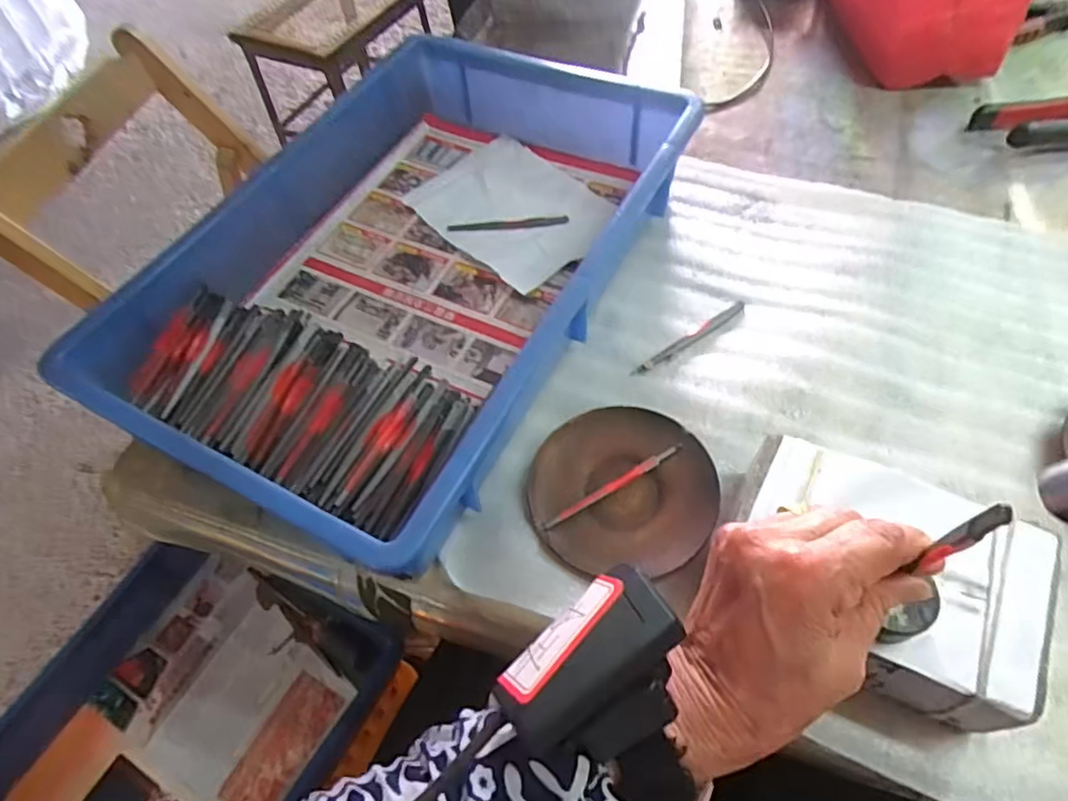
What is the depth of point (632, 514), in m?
0.395
